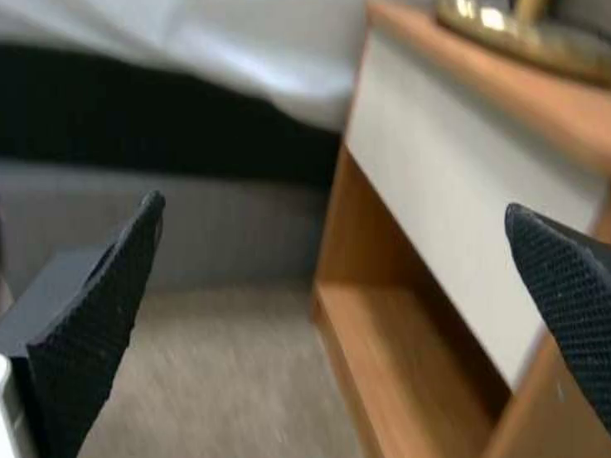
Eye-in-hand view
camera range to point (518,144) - 291mm
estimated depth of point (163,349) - 530mm
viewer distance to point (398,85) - 447mm
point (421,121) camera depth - 402mm
